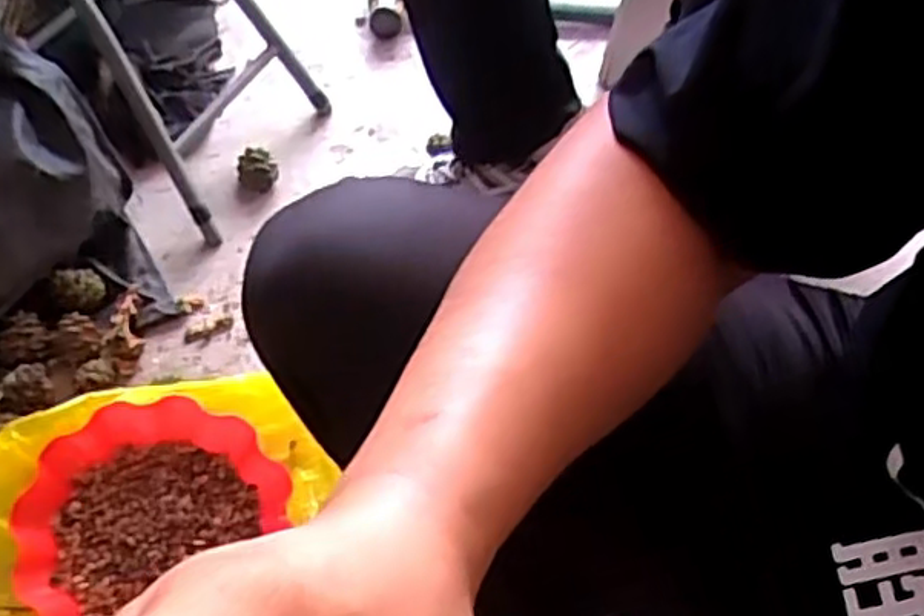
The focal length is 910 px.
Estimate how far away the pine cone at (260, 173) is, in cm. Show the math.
Edges: (257, 147), (257, 194)
Real size ≈ 5.4 cm
Apparent size = 194 - 147 = 47 px
Distance from the camera = focal length * real size / apparent size = 910 * 5.4 / 47 = 104.6 cm
